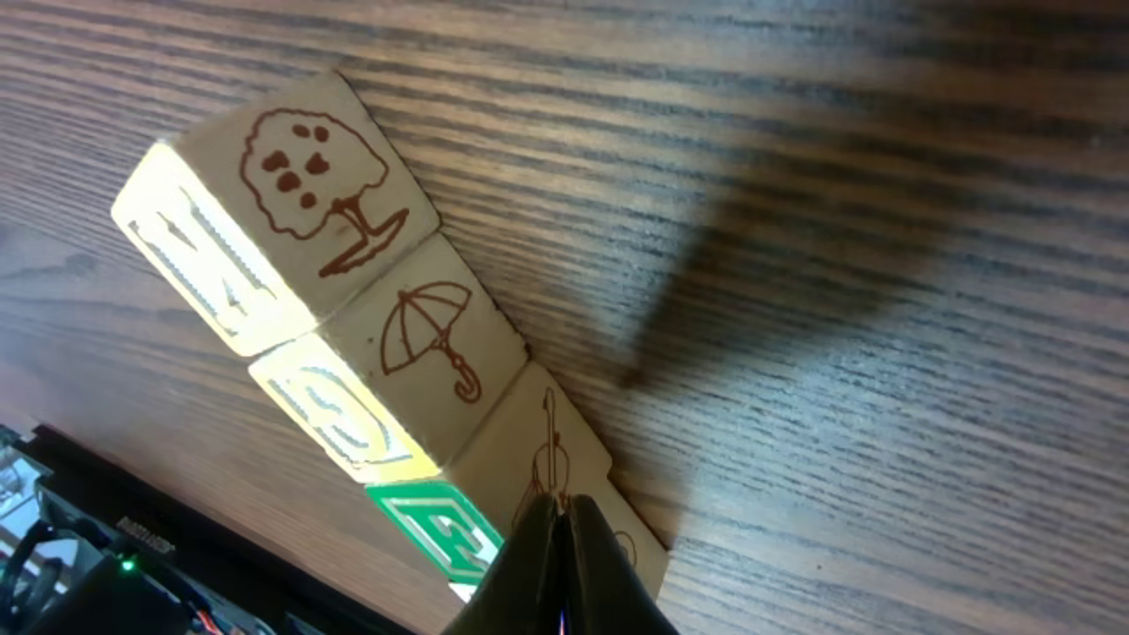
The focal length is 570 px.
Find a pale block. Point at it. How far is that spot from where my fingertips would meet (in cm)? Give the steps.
Where the fingertips would meet: at (558, 525), depth ~ 9.5 cm
Pale block: at (272, 209), depth ~ 7.7 cm
Ahead = object depth - fingertip depth = 7.7 - 9.5 = -1.8 cm
Right of the fingertips ~ -3.9 cm
Down from the fingertips ~ -4.9 cm
Distance = sqrt(ahead**2 + right**2 + down**2) = sqrt((-1.8)**2 + (-3.9)**2 + (-4.9)**2) = 6.5 cm
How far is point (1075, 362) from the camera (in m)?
0.066
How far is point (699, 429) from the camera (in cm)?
10.2
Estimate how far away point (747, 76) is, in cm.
6.4
